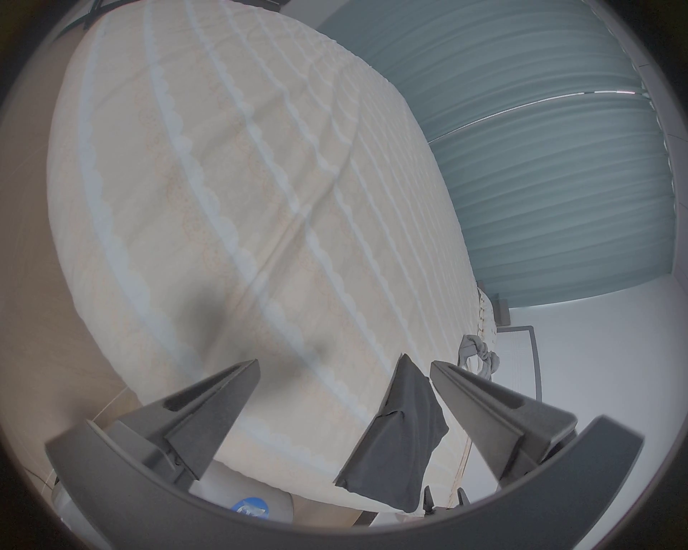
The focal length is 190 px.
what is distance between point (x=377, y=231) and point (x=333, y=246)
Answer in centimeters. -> ~10.4 cm
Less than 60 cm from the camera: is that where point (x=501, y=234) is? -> No
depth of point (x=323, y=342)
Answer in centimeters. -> The camera is 17.6 cm from point (x=323, y=342).
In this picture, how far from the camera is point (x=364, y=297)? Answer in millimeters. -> About 233 mm from the camera.
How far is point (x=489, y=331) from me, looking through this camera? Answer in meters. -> The depth is 1.008 m.
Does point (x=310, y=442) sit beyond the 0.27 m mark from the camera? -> No
